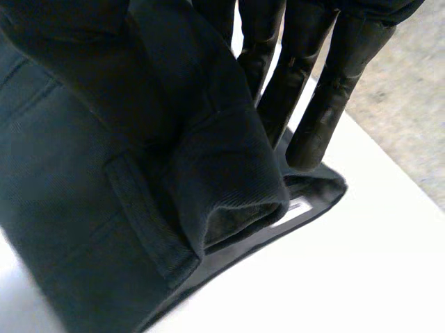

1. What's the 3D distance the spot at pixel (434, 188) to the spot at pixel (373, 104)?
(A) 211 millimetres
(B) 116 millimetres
A
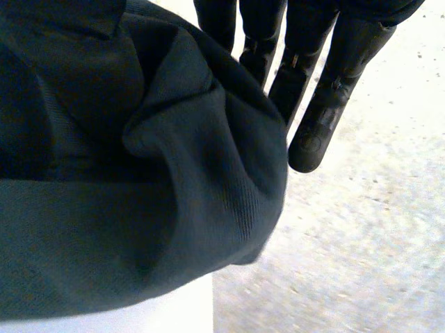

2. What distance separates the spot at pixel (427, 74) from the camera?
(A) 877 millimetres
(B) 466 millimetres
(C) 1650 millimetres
B
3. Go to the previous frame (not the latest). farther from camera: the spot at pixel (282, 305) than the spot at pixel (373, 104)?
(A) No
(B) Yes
A
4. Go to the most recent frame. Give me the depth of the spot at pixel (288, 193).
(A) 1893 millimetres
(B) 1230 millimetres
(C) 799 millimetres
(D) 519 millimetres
D
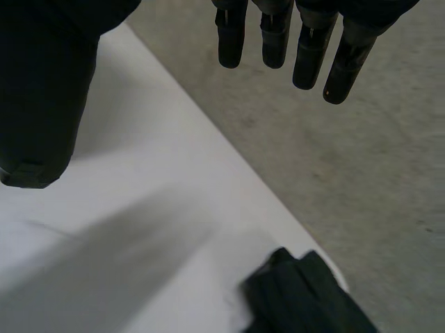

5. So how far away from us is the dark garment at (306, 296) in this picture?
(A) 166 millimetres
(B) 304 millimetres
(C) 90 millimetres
B
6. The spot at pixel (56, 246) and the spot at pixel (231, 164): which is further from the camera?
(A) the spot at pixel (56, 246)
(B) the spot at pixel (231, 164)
B
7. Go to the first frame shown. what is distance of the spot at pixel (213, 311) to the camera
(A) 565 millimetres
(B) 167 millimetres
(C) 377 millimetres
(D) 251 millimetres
B
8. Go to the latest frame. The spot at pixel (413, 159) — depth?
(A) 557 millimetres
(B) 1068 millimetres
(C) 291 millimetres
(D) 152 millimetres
A
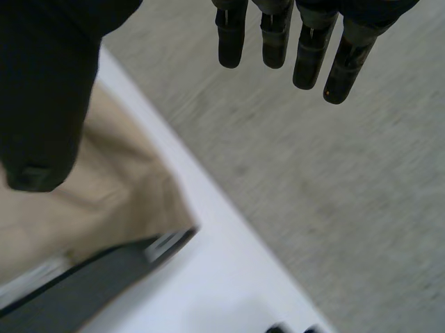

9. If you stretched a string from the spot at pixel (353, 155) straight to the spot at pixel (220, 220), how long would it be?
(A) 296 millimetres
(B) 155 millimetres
A
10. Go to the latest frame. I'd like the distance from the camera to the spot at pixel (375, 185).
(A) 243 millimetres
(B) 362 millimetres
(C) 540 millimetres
C
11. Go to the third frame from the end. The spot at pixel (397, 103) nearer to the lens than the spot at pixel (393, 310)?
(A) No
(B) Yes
B
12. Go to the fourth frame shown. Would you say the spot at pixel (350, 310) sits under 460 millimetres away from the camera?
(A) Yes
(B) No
B
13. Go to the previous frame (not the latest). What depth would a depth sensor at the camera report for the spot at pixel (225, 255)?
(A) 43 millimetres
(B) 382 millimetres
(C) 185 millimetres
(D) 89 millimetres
B
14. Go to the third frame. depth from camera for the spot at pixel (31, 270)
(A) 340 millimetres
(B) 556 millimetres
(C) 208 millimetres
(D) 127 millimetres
C
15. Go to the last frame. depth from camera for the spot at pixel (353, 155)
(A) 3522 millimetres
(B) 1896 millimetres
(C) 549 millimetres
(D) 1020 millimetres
C
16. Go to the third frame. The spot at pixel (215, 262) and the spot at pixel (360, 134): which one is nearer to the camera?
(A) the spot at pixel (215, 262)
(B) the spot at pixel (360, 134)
A
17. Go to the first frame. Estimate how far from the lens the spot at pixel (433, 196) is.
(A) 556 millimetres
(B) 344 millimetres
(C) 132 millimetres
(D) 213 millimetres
A
